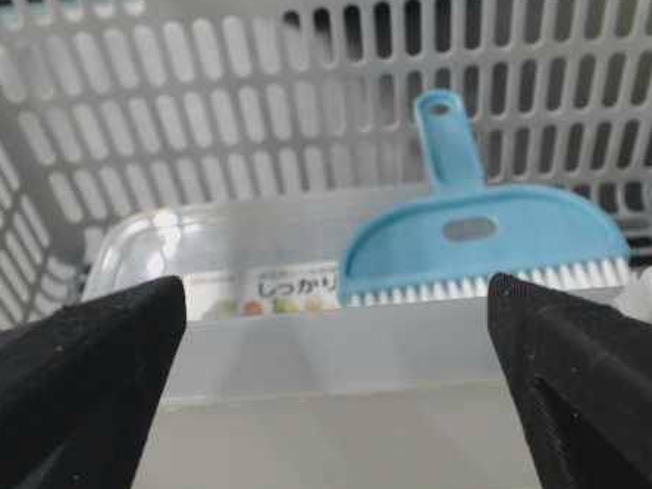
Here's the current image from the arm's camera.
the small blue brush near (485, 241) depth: 16.4 in
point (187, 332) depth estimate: 8.0 in
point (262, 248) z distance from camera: 18.9 in
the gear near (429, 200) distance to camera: Not in frame
